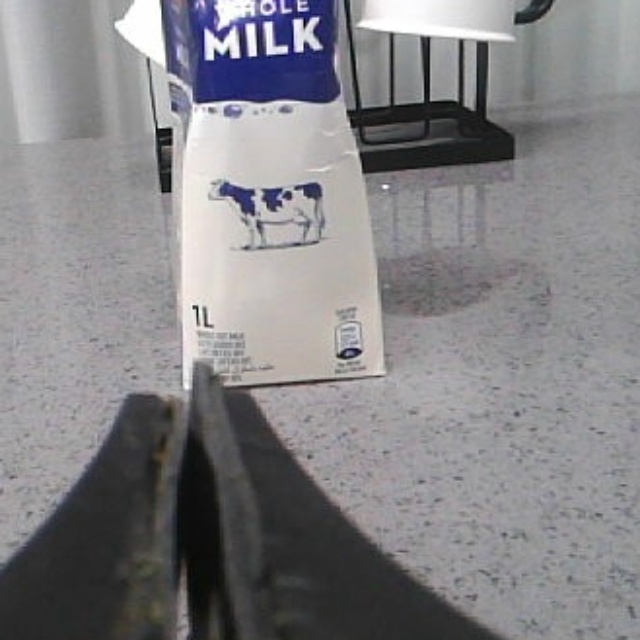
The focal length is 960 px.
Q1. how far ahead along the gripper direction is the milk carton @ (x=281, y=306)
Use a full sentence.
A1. Measured along the approach axis, the fingertips are short of the milk carton by 0.211 metres.

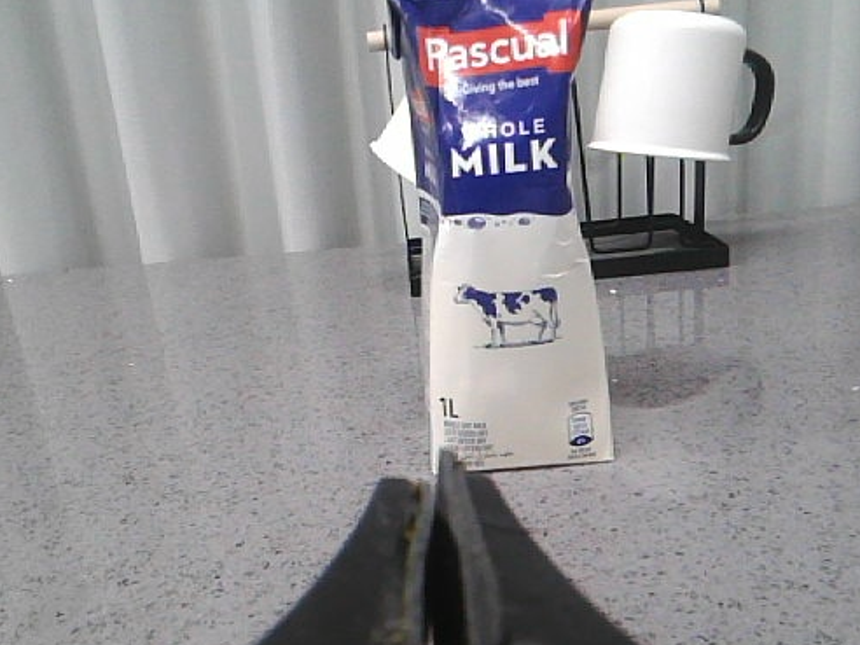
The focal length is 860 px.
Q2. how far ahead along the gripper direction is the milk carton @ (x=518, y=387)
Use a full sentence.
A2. Measured along the approach axis, the fingertips are short of the milk carton by 0.210 metres.

